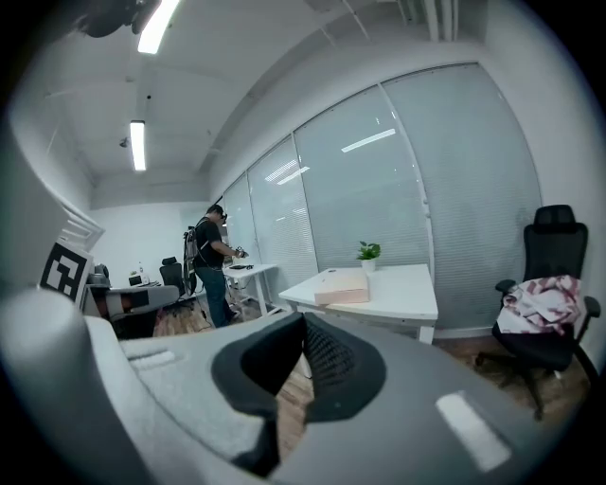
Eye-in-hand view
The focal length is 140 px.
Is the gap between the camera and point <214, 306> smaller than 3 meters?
Yes
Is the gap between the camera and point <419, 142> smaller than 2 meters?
Yes
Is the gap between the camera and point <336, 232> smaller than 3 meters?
Yes
